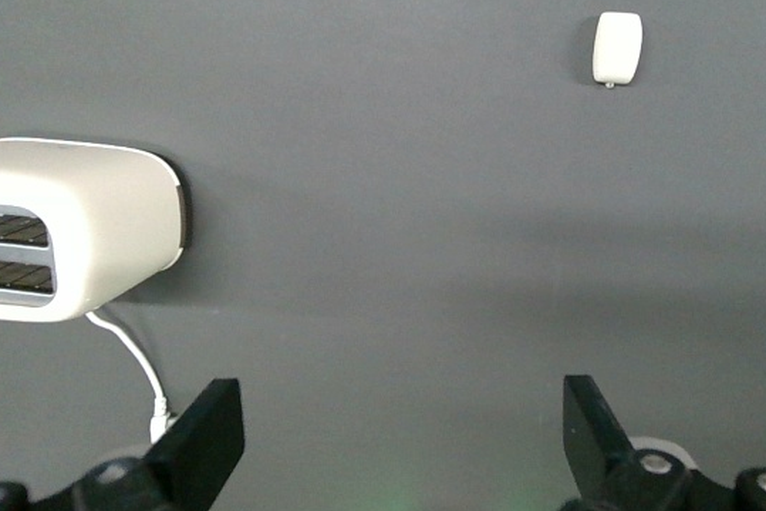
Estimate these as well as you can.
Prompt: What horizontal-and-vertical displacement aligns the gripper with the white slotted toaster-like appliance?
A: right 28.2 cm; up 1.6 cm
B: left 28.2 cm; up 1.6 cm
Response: B: left 28.2 cm; up 1.6 cm

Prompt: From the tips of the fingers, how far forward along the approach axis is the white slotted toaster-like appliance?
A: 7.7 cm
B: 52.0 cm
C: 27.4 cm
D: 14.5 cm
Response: C: 27.4 cm

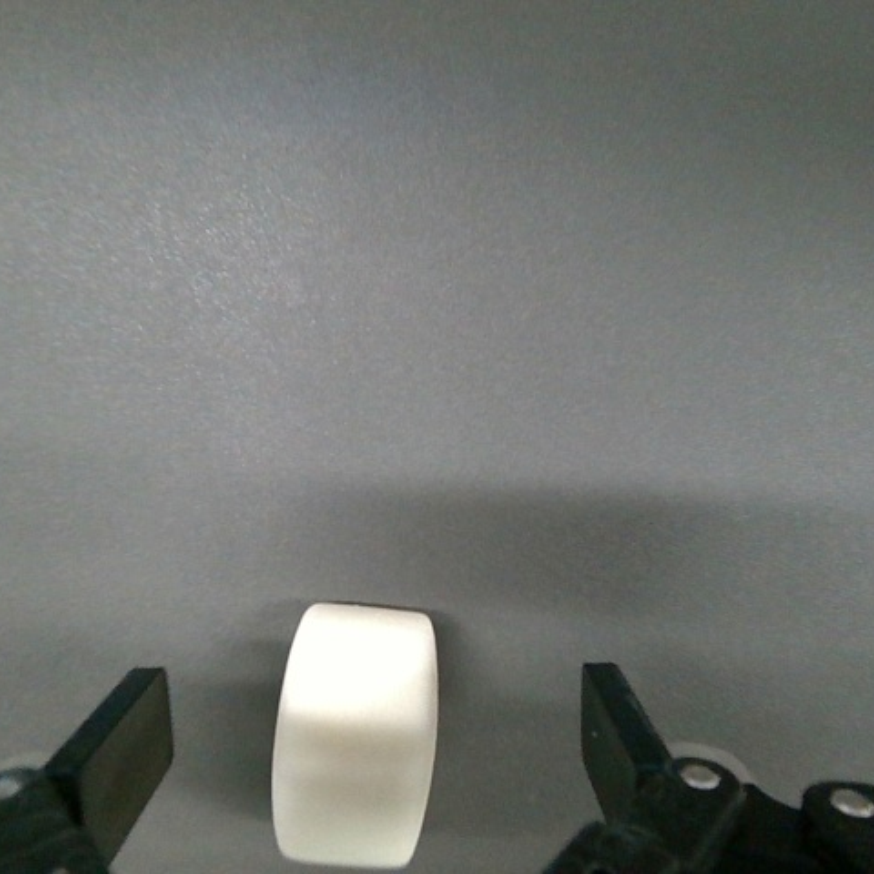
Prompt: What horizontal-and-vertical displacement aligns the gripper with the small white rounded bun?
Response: left 0.5 cm; down 1.0 cm

